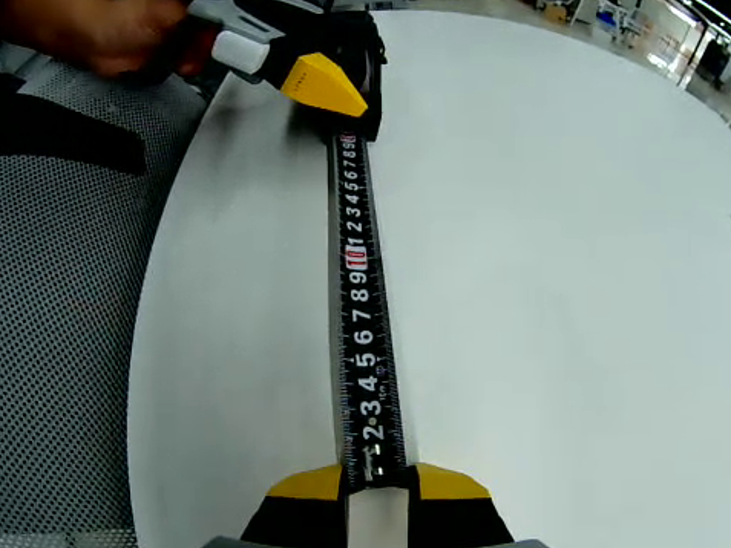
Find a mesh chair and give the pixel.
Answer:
[25, 360]

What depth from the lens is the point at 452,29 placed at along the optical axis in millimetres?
317

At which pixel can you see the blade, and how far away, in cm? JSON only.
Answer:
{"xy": [357, 314], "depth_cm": 13.2}

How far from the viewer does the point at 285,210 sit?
0.605ft

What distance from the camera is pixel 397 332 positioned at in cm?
14.7

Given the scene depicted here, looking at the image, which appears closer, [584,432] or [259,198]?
[584,432]

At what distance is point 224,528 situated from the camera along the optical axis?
10.5 cm

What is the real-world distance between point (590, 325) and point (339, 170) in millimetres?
163

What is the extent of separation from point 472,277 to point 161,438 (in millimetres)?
181

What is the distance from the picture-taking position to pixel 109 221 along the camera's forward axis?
17.4cm

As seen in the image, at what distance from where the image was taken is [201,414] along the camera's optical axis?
132mm

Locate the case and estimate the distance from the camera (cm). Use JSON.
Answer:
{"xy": [347, 61], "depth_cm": 18.3}

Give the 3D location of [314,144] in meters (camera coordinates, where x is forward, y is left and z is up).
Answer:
(0.211, 0.035, 0.090)

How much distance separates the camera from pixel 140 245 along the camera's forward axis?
0.639 ft

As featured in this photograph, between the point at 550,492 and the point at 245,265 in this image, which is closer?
the point at 550,492

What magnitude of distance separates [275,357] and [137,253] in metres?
0.142

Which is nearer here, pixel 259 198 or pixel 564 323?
pixel 564 323

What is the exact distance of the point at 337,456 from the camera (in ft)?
0.398

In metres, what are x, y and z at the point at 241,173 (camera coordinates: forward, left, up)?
(0.204, 0.085, 0.070)

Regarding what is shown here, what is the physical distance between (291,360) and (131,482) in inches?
4.76
